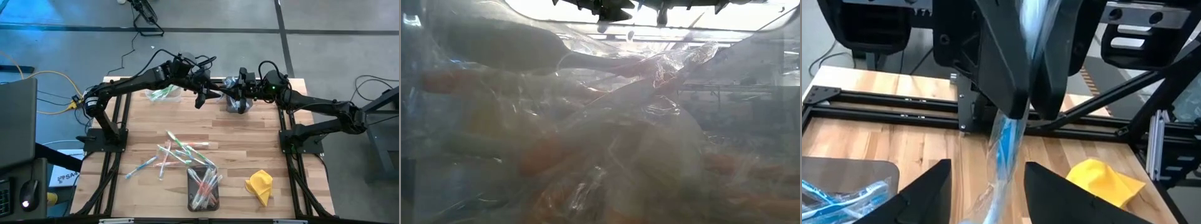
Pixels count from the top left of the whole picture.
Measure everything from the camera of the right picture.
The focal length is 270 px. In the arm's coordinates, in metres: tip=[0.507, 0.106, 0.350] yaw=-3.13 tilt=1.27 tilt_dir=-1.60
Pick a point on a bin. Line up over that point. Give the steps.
Bin: at (869, 174)
Spot straight below the gripper: (991, 177)
Error right in the image ≈ -0.130 m
Error up in the image ≈ 0.208 m
Image right, in the arm's axes = (cos(yaw), sin(yaw)) = (cos(-3.13), sin(-3.13)) = (-1.000, -0.012)
Image up, in the arm's axes = (-sin(yaw), cos(yaw)) = (0.012, -1.000)
Move = error right × image right + error up × image up = -0.130 × (-1.000, -0.012) + 0.208 × (0.012, -1.000) = (0.132, -0.206) m
Target = tip + move = (0.507, 0.106) + (0.132, -0.206) = (0.639, -0.100) m
Length of the move = √(0.132² + (-0.206)²) = 0.245 m
Lined up already (within 0.02 m)? 0.245 ≥ 0.02, so no
